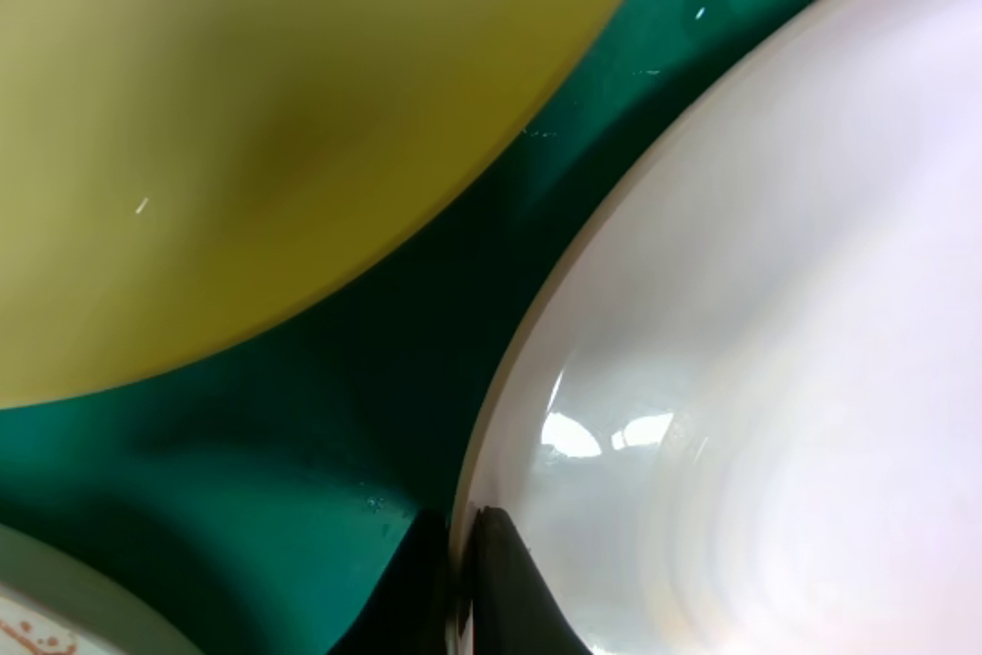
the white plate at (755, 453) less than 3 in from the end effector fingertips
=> yes
